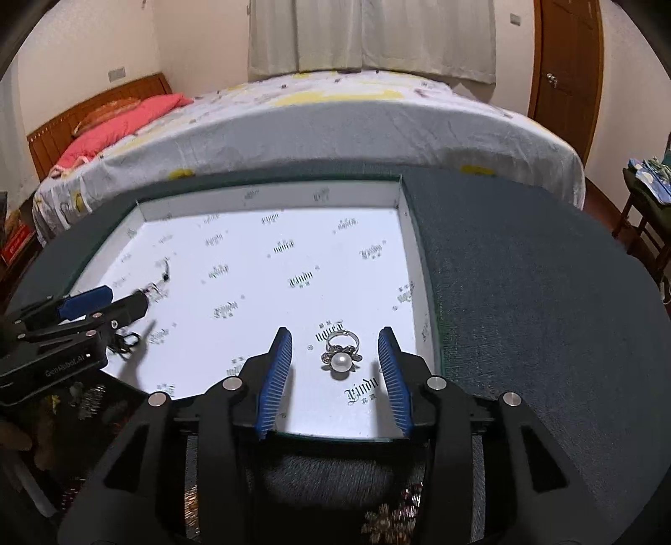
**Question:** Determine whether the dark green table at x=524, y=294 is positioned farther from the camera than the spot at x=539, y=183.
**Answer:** no

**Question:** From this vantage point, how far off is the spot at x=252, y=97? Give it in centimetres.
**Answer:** roughly 65.9 cm

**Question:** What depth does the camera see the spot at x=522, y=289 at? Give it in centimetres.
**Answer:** roughly 17.1 cm

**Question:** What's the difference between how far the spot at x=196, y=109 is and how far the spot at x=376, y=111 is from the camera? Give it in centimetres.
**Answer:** roughly 40.0 cm

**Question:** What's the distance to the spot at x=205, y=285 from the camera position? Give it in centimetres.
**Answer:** roughly 18.9 cm

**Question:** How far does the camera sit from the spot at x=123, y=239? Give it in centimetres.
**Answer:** roughly 23.9 cm

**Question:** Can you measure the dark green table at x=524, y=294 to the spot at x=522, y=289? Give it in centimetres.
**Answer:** roughly 0.5 cm

